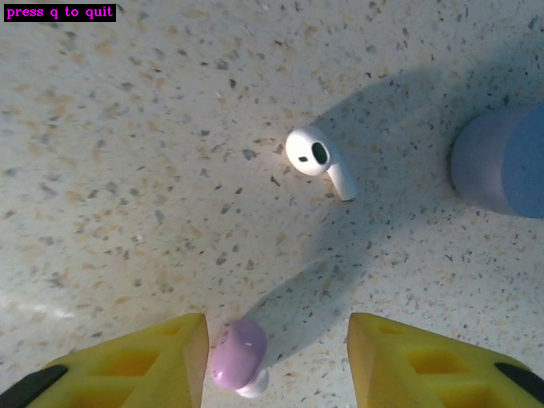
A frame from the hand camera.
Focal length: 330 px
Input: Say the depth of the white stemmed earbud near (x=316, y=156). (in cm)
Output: 9.4
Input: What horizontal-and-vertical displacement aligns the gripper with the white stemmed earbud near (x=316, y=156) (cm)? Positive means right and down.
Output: [+1.1, -4.3]
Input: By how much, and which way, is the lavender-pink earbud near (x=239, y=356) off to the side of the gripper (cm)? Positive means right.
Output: -1.2
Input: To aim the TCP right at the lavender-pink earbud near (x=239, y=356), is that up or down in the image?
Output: down
